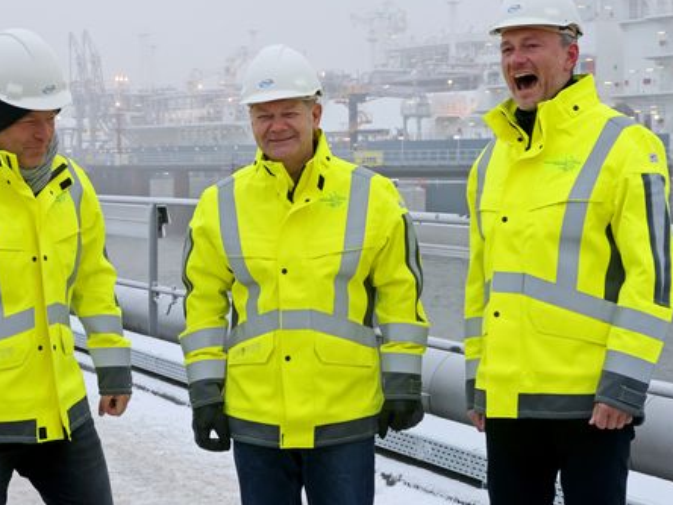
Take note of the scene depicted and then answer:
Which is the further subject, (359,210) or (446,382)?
(446,382)

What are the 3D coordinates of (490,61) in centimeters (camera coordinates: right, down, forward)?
(873, -1084, 6909)

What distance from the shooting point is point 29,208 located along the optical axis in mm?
3161

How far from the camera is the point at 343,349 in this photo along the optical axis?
3.26 metres

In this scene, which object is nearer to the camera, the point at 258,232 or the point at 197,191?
the point at 258,232

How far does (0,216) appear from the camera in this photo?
3113 millimetres

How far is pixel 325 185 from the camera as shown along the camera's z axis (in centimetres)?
326

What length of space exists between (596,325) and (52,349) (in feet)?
4.57

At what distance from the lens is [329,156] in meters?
3.32

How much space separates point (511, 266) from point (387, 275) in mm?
377

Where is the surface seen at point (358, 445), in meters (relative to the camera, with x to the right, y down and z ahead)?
(0.06, 0.51, 3.28)

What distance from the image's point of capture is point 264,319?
3264mm

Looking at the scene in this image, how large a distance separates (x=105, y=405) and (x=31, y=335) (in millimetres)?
440

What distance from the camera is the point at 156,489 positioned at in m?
5.59

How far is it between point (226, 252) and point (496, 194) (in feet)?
2.43

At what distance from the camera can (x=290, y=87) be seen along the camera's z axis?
10.5 ft

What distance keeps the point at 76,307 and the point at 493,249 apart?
1.21 m

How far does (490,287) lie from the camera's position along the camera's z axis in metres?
3.25

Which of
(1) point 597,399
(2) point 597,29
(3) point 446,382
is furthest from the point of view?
(2) point 597,29

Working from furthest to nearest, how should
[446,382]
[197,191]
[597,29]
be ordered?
[197,191]
[597,29]
[446,382]

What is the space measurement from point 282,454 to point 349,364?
0.30 metres

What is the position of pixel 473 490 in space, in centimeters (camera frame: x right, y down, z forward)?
(60, 104, 537)

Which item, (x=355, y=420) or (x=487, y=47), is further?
(x=487, y=47)
